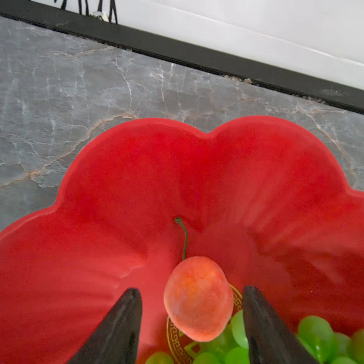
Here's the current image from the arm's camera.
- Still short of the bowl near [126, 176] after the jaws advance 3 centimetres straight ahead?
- Yes.
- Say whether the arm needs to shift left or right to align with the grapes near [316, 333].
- Right.
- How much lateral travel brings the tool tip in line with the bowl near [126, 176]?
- Left by 0.04 metres.
